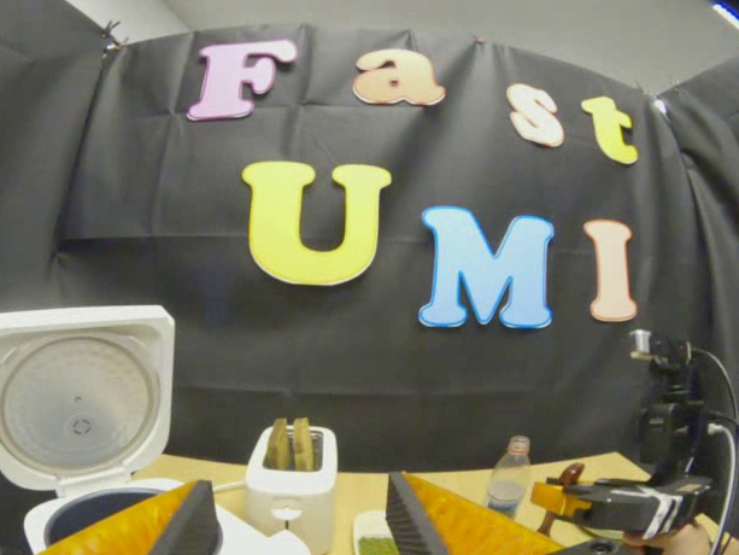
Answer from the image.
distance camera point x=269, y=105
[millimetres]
919 millimetres
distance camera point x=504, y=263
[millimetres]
942 millimetres
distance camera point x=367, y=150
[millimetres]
943 millimetres
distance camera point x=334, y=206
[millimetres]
926 millimetres
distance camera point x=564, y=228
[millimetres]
966 millimetres
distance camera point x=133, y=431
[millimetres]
395 millimetres
